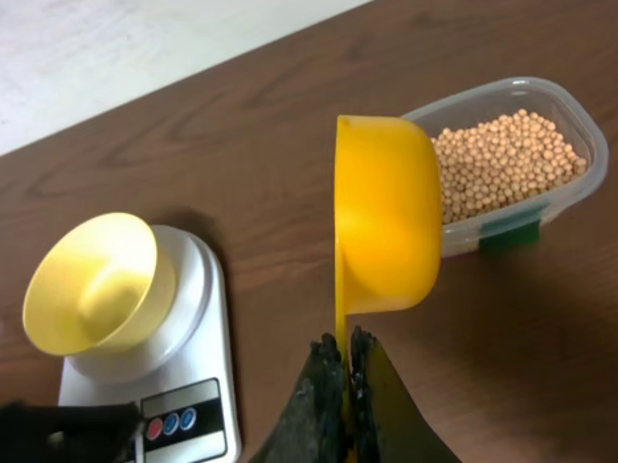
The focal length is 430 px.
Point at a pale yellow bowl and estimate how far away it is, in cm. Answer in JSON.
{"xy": [98, 298], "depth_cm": 36.7}
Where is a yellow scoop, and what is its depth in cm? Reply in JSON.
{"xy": [387, 208], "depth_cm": 9.6}
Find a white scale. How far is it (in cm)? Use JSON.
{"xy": [170, 375], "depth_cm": 33.5}
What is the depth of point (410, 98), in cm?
45.3
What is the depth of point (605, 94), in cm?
39.0
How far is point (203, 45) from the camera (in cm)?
55.1
